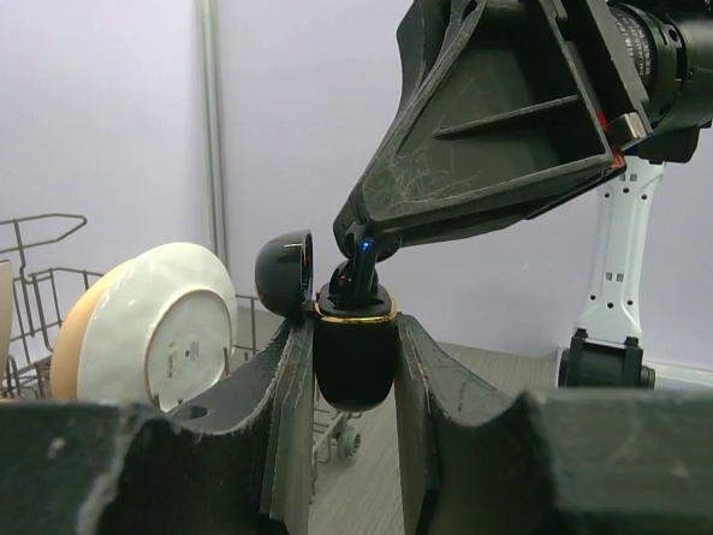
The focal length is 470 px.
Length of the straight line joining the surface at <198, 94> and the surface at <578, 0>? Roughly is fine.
Just about 94 centimeters.
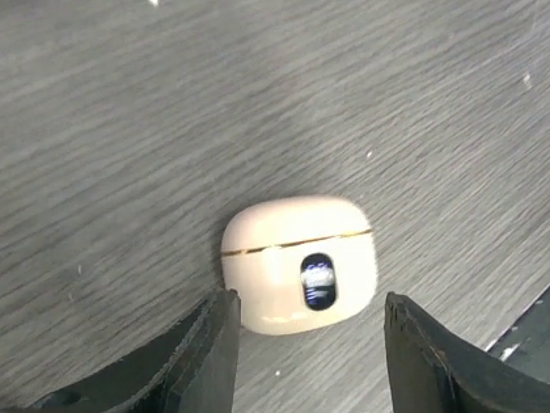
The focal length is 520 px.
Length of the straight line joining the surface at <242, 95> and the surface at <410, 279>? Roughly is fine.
Just about 10 centimeters.
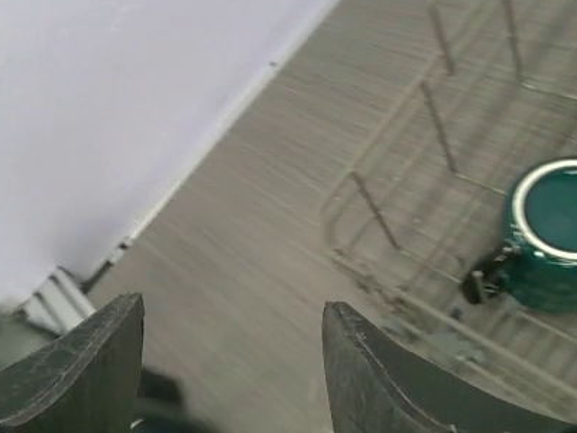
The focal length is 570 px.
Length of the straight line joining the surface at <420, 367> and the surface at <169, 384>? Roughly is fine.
Just about 20 centimeters.
